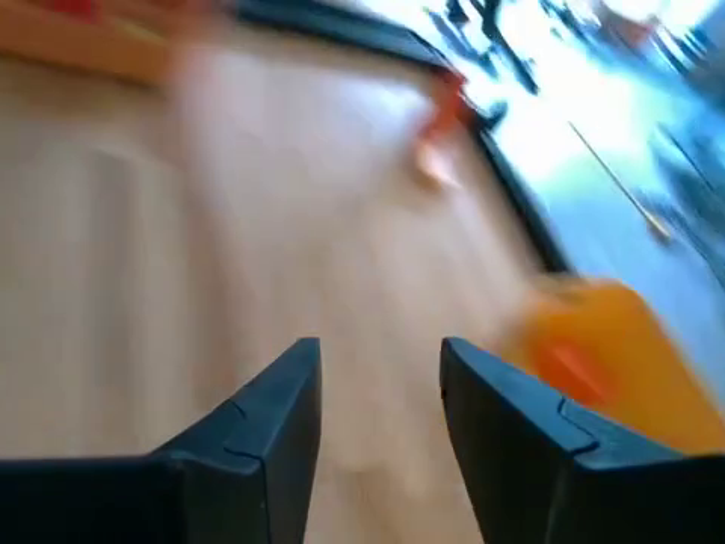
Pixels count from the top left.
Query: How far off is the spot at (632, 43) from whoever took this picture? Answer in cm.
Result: Looks like 368.1 cm.
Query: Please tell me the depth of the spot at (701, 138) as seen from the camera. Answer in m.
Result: Maybe 3.302 m.
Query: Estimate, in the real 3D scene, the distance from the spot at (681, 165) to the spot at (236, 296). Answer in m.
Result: About 3.749 m, straight-line.
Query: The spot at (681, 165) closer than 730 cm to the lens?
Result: yes
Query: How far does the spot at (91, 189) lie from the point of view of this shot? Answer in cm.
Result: That's 33.0 cm.
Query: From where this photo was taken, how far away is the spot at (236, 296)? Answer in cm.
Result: I'd estimate 33.4 cm.
